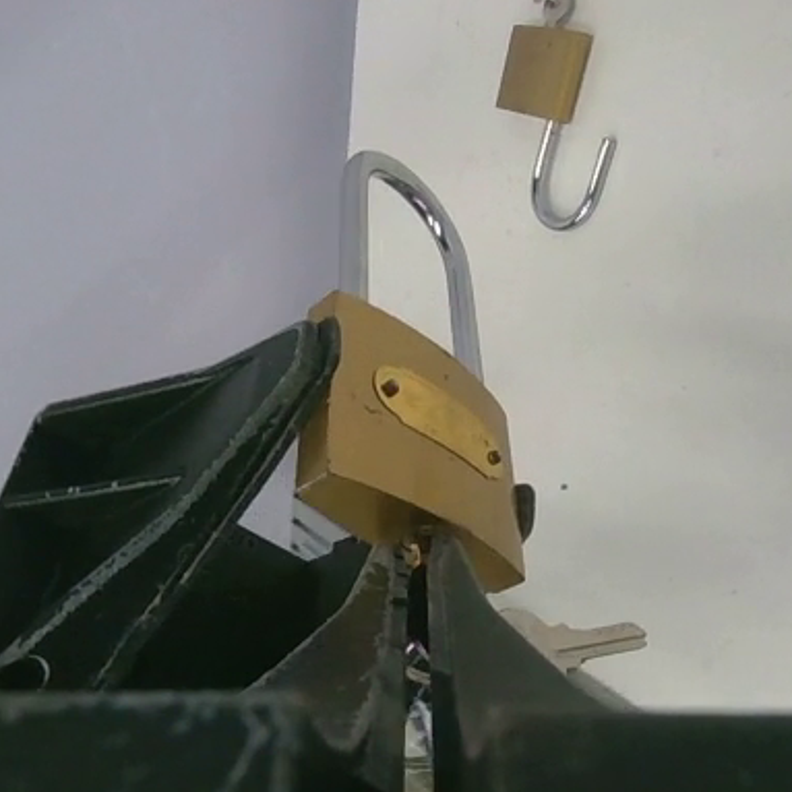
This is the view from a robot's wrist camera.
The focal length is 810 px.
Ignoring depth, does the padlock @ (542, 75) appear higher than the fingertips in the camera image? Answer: Yep.
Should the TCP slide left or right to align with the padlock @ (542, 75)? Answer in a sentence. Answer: The padlock @ (542, 75) is positioned to the gripper's right.
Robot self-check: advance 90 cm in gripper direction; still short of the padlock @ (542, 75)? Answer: nope
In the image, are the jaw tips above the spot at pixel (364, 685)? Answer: Yep.
